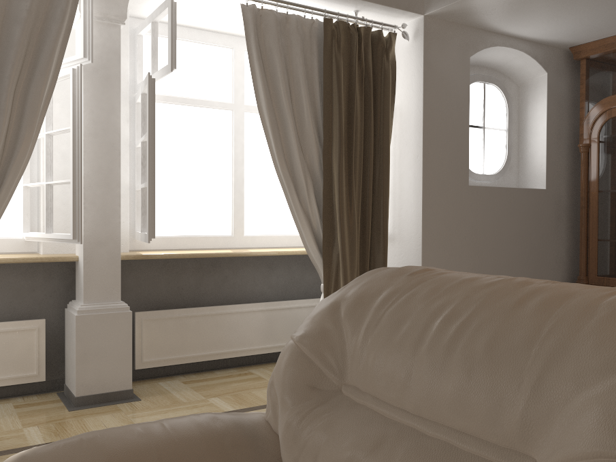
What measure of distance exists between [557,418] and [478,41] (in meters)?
3.67

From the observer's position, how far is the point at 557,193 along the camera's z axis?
14.9 ft

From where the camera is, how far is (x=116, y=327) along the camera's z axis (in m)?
3.31

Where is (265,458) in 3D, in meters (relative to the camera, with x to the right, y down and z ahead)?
(-0.09, 0.47, 1.26)

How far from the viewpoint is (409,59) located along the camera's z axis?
12.9 ft

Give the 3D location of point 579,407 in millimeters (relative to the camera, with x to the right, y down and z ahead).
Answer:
(357, 233, 796)

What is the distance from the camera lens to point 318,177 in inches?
143

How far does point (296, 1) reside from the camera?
3.56 meters

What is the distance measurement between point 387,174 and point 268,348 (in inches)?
56.8

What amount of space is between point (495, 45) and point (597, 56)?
83 centimetres

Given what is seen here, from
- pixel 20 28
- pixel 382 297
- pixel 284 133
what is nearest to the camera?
pixel 382 297

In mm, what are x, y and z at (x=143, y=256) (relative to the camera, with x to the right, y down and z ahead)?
(-969, 152, 3547)

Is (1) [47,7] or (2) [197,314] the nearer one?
(1) [47,7]

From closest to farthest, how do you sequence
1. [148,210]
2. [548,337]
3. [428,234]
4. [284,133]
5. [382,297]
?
[548,337] < [382,297] < [148,210] < [284,133] < [428,234]

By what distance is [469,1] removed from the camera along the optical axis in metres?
3.56

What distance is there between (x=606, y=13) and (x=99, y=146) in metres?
3.16

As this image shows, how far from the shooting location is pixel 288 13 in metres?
3.77

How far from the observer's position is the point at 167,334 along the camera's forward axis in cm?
377

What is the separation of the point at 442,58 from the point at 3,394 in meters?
3.32

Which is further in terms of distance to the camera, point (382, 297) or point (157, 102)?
point (157, 102)

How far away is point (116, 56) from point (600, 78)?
332cm

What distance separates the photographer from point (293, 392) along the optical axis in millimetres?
1251

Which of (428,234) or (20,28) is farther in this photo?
(428,234)
